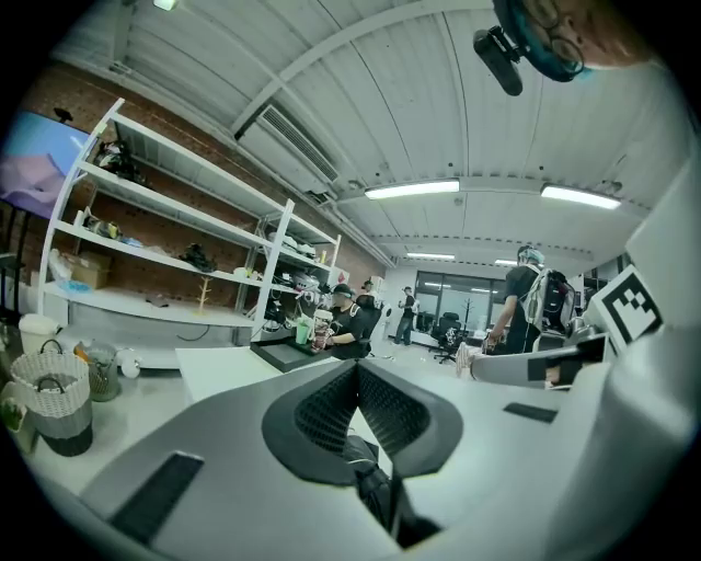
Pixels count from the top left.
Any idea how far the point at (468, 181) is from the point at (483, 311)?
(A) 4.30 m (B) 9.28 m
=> (A)
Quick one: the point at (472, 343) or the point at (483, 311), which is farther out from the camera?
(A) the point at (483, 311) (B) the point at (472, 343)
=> (A)
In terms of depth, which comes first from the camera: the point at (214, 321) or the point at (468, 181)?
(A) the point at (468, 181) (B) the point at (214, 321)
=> (B)
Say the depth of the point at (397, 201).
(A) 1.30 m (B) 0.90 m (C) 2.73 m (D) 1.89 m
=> (C)
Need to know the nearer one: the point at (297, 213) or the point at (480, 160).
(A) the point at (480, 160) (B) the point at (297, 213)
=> (A)
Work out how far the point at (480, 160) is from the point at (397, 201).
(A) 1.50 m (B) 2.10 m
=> (A)
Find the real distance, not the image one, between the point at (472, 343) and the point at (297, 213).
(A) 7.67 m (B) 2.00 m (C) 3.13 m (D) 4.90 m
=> (C)
